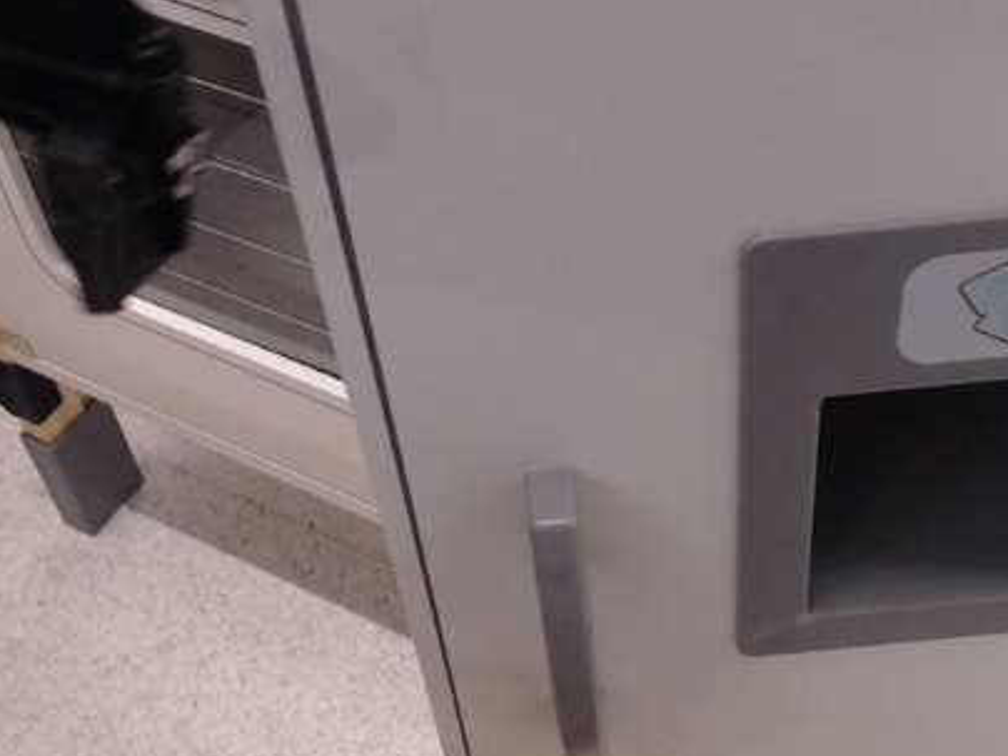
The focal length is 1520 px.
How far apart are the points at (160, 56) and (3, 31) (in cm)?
2.9
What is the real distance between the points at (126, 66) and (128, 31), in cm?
1.0
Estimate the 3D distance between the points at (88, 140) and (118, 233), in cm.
2.2
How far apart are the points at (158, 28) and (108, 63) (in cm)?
1.2
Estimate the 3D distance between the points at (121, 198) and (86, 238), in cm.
1.4
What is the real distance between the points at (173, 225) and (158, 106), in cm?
5.2
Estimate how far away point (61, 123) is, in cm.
27.6
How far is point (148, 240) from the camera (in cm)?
31.5
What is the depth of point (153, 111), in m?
0.273
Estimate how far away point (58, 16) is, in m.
0.273
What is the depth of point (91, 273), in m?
0.303
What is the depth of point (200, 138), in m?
0.283
